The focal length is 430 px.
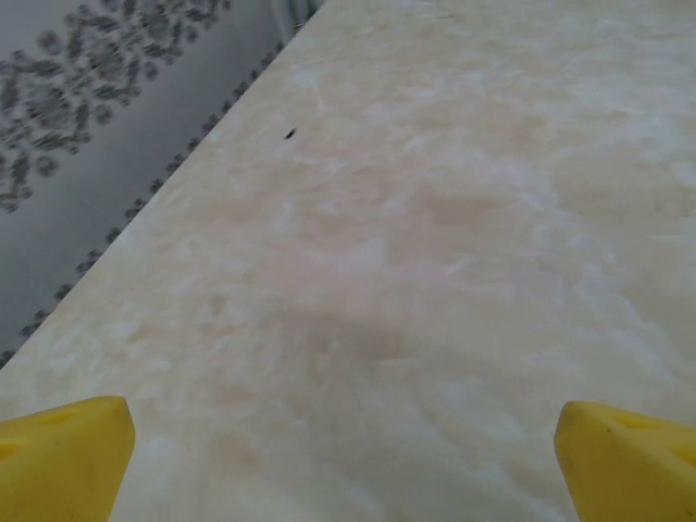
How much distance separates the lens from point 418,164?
0.285 m

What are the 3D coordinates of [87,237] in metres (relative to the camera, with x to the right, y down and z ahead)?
(-0.208, -0.022, 0.349)

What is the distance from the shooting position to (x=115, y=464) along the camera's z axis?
0.088 m

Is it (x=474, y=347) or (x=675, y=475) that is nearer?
(x=675, y=475)

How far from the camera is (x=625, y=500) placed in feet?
0.237

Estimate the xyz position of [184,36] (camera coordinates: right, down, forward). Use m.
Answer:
(-0.147, -0.214, 0.398)

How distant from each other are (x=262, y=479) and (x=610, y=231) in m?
0.213

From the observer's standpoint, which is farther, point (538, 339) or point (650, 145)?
point (650, 145)

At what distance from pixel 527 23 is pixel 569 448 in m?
0.381

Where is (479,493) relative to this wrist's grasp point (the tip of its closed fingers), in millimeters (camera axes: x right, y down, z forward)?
(54, 56, 74)

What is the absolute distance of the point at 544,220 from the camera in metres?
0.237

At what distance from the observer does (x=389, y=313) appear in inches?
8.81

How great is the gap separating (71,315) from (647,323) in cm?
32.4

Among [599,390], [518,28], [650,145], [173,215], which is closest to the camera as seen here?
[599,390]

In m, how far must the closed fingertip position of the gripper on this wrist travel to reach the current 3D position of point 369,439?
0.105

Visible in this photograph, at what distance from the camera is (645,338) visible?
18.8cm

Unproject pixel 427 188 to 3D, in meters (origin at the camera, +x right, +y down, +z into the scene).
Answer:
(0.055, -0.048, 0.271)

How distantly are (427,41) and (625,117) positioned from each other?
18.2 centimetres

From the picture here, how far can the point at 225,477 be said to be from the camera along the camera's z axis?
0.193m

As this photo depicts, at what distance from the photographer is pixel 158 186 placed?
40.3 centimetres

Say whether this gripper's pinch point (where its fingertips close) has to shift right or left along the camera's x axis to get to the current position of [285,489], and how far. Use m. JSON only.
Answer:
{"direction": "left", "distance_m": 0.025}

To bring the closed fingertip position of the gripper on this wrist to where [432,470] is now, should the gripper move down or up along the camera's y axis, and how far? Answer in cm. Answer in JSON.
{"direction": "down", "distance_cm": 5.1}

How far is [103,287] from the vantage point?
0.927 feet

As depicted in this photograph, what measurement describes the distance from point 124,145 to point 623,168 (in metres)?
0.368

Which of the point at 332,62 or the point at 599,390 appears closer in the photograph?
the point at 599,390

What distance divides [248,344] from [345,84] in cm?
24.3

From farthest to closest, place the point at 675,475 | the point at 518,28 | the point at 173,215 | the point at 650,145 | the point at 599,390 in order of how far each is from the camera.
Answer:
the point at 518,28
the point at 173,215
the point at 650,145
the point at 599,390
the point at 675,475
